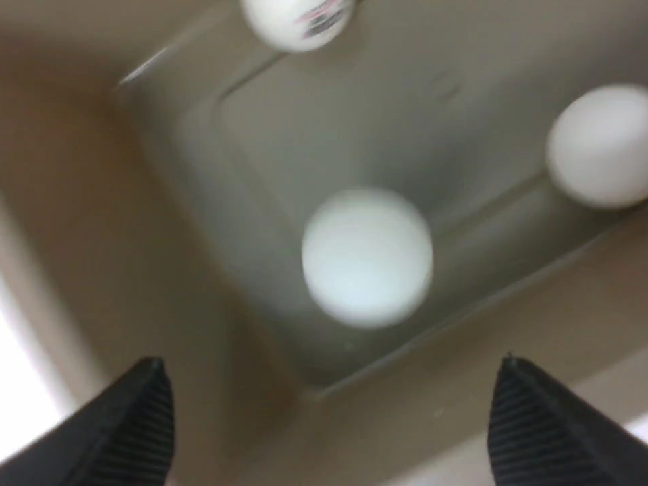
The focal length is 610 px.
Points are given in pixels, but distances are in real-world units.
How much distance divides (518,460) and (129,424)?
0.064 m

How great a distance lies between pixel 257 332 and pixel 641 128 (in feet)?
0.540

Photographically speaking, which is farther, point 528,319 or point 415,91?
point 415,91

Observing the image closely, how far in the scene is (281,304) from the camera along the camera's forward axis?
25.9 centimetres

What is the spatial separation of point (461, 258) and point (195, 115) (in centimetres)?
13.1

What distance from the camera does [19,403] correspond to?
0.285 meters

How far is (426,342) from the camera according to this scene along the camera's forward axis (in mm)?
245

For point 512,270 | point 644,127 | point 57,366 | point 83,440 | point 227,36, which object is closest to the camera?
point 83,440

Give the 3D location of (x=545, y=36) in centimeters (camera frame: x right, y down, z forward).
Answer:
(8.5, -7.9, 23.6)

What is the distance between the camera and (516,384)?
0.338ft

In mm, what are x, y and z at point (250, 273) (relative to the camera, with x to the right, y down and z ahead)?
(-32, 13, 262)

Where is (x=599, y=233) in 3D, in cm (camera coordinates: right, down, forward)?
(10.3, -0.4, 23.1)

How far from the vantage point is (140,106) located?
0.896 ft

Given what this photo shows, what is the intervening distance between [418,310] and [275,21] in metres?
0.124

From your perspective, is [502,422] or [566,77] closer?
[502,422]

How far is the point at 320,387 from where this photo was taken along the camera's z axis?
253 millimetres

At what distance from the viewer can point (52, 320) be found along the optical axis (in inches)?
7.17

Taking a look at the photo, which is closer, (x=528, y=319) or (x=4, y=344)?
(x=528, y=319)

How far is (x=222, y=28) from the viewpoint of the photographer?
10.28 inches

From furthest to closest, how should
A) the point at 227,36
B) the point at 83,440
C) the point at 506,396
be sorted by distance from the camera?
the point at 227,36 → the point at 506,396 → the point at 83,440

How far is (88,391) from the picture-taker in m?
0.179

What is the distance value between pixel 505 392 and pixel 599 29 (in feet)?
0.585

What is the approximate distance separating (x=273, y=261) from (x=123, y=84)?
105 millimetres
